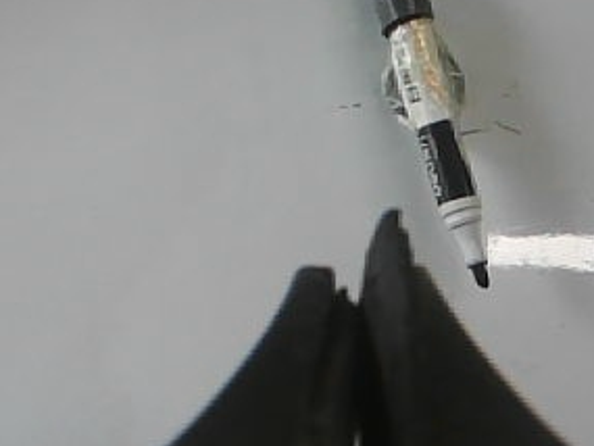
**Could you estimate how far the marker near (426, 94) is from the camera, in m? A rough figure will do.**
Roughly 0.35 m.

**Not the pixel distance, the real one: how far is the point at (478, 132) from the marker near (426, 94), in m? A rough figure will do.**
Looks like 0.03 m.

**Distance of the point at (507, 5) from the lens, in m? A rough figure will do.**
It's about 0.38 m away.

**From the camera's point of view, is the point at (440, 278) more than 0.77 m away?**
no

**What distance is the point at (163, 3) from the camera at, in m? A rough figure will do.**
Depth: 0.39 m.

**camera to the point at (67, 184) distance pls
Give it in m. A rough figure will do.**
It's about 0.39 m away.

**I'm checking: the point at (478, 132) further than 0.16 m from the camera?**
yes

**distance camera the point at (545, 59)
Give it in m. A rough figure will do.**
Approximately 0.38 m.

